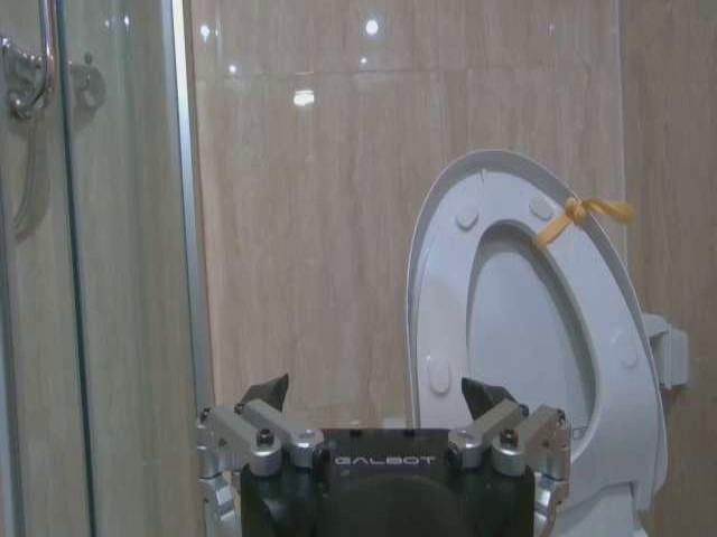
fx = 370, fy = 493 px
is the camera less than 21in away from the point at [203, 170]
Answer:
no
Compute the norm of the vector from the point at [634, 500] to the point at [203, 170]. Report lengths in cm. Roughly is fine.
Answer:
Straight line: 97cm.
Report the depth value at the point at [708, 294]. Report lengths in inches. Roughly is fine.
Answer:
That's 30in.
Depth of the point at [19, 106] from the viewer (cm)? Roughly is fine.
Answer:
Depth: 72cm.
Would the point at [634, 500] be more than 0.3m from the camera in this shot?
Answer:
yes
